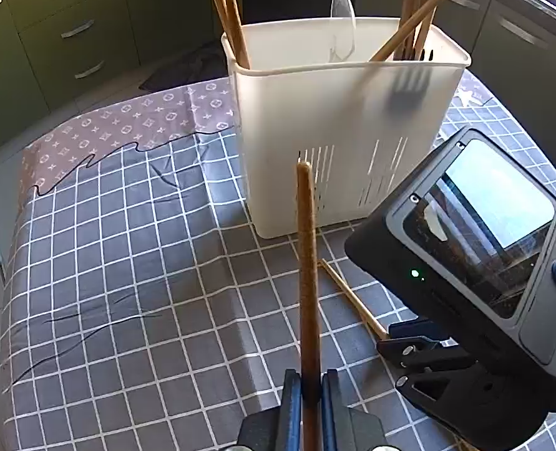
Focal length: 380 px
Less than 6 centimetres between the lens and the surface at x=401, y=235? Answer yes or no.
No.
